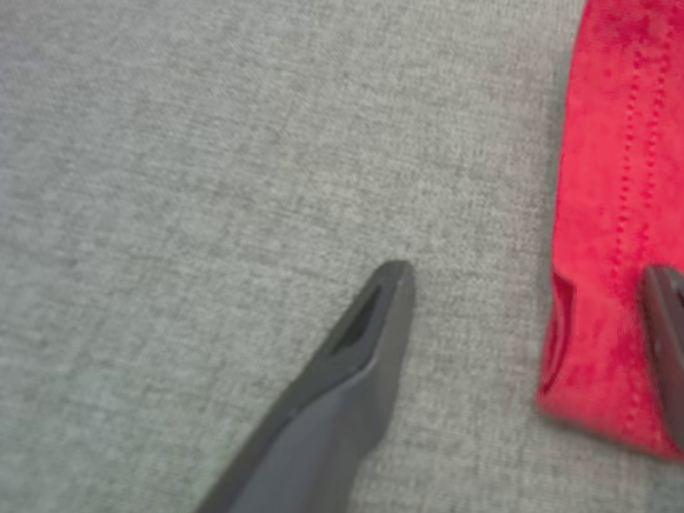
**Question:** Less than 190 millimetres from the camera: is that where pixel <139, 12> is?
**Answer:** Yes.

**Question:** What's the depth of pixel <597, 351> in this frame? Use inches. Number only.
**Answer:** 3.4

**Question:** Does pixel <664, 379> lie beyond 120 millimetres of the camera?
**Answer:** No.

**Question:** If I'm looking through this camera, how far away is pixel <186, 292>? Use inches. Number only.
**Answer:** 4.0

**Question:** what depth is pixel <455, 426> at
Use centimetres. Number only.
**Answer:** 8.5

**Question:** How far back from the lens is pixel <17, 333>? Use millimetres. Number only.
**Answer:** 100

